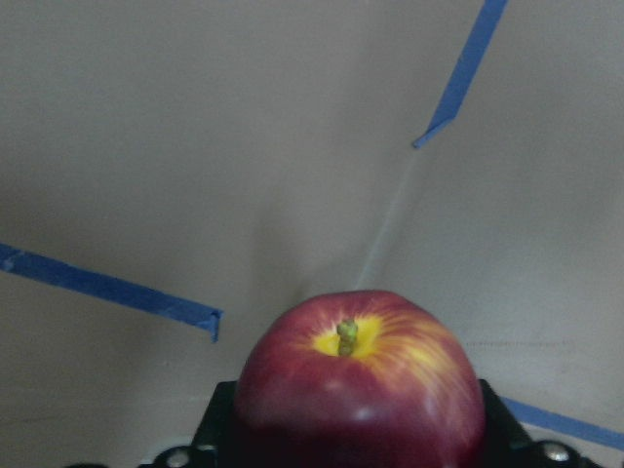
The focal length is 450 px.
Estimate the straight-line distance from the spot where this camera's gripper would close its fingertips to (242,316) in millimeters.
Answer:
59

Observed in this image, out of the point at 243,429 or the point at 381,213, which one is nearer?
the point at 243,429

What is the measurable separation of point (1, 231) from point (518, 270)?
0.22 meters

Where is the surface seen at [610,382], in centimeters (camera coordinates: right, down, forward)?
(16.1, 8.0, 24.4)

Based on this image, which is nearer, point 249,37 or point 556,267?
point 249,37

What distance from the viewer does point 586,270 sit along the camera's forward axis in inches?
8.88

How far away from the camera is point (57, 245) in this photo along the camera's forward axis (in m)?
0.17

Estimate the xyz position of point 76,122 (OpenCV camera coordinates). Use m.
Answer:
(-0.087, -0.042, 0.166)

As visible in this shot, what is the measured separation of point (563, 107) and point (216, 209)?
0.16 m

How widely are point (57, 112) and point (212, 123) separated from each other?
55 millimetres

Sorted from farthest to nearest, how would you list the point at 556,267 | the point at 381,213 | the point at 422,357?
the point at 556,267 → the point at 381,213 → the point at 422,357

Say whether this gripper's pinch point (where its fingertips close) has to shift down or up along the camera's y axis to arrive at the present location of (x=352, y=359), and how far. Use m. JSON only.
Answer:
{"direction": "up", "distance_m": 0.022}

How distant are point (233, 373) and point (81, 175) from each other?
0.10m

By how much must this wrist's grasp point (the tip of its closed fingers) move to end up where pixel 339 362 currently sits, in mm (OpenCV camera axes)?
(-5, -21, -31)

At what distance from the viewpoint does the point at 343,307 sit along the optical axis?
0.491 ft

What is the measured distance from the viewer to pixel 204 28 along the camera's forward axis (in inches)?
6.62

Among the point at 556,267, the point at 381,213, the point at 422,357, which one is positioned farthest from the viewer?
the point at 556,267

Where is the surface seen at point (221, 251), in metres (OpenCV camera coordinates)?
(-0.038, 0.006, 0.186)

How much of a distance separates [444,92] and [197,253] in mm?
124

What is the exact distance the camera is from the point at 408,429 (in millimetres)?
120

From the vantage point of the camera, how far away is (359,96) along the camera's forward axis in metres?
0.18

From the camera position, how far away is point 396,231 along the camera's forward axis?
7.87 inches

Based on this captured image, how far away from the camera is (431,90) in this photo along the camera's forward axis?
0.19m

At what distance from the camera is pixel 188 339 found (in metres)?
0.19

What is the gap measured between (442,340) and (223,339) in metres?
0.09

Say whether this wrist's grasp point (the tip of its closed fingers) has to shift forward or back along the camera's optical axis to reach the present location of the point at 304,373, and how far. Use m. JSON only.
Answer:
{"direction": "back", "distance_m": 0.032}

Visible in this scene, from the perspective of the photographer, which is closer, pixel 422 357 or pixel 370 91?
pixel 422 357
